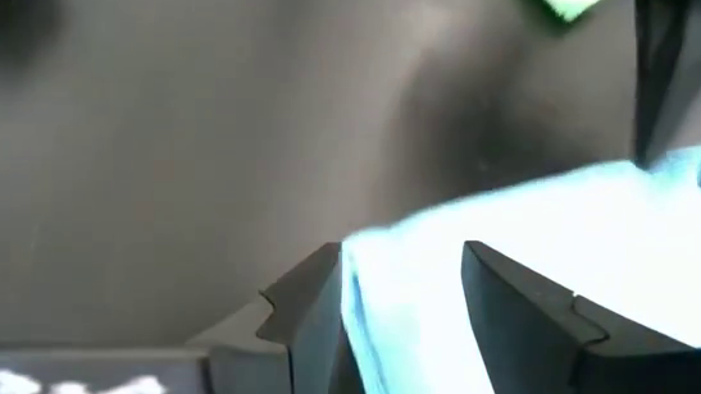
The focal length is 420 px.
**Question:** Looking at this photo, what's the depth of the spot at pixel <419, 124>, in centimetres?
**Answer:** 17.4

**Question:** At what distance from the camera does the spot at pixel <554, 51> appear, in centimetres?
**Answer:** 20.4

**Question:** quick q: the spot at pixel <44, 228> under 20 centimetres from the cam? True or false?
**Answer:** true

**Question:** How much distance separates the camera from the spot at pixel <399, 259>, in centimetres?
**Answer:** 15.3

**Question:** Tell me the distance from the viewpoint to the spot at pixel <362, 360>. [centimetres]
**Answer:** 13.9

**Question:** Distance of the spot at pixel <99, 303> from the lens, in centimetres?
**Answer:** 12.9

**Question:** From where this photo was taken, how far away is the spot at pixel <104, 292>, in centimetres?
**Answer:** 13.0

